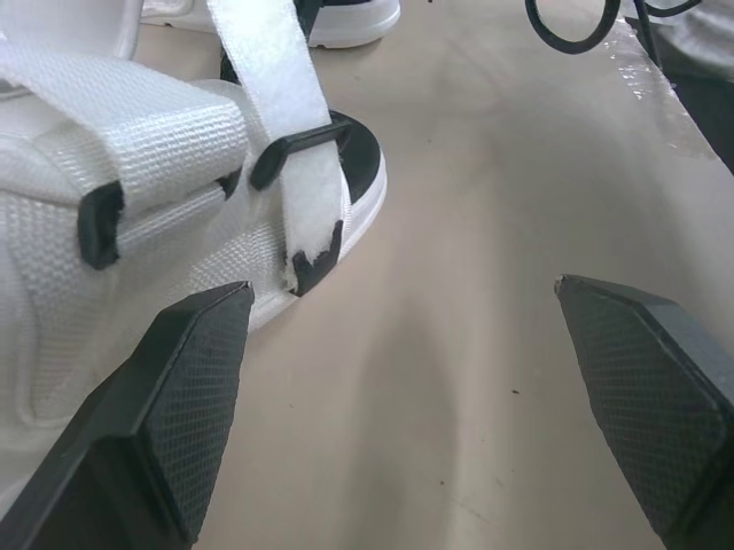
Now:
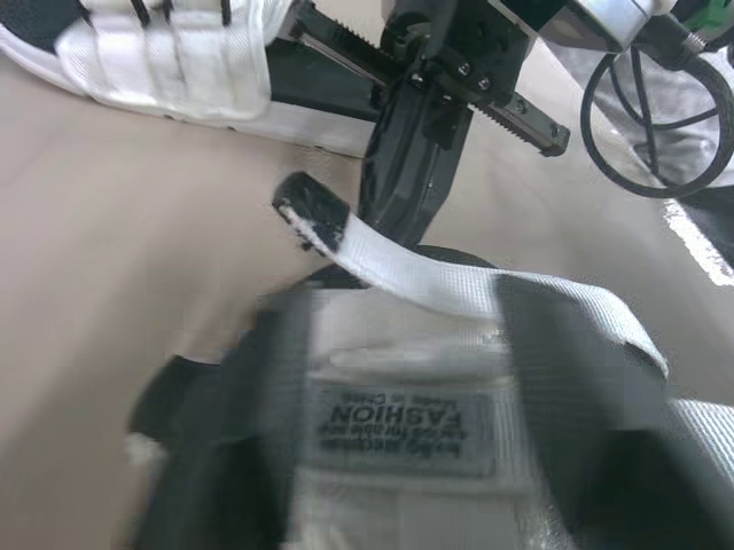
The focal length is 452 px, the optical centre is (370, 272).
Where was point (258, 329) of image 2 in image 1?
on the gripper
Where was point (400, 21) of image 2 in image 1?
out of view
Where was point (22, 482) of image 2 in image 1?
out of view
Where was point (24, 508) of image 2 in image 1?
out of view
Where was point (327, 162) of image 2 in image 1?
hidden
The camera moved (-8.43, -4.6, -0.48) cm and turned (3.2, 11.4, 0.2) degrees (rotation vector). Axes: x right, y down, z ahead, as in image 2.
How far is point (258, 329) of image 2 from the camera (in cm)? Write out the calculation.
Match in image 1: it moves with the camera, so can't triangulate
Depth by eye ≈ 8.0 cm
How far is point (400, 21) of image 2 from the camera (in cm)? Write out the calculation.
Match in image 1: out of view, so can't triangulate
Depth by eye ≈ 17.3 cm
